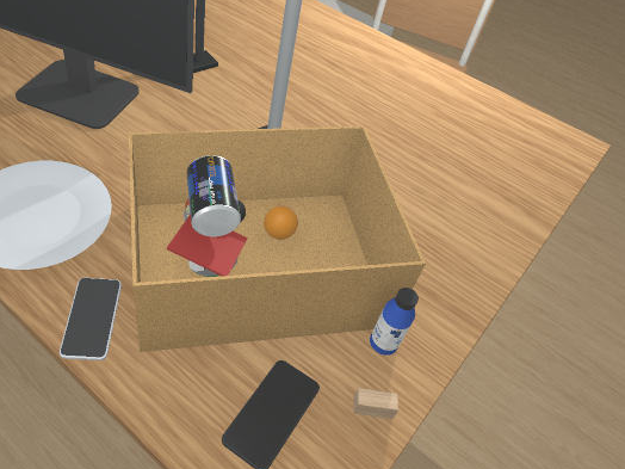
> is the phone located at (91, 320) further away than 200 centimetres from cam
no
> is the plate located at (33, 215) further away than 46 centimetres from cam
yes
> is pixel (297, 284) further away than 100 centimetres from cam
no
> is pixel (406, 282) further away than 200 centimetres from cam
no
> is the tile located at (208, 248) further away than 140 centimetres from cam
no
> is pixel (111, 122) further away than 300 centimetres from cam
no
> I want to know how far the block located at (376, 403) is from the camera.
81.1 centimetres
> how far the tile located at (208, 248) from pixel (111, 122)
46.1 centimetres
